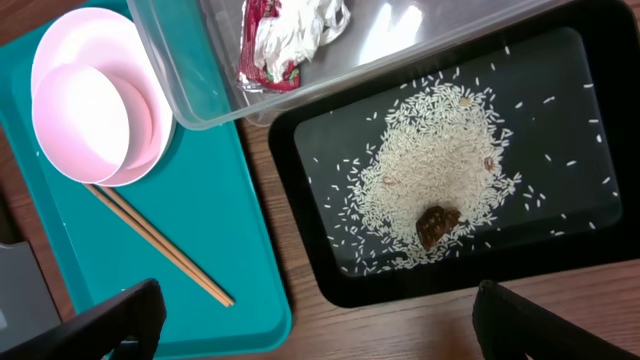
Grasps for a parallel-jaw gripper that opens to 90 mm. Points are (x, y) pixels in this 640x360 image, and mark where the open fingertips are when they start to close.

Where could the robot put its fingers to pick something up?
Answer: [[408, 223], [467, 210]]

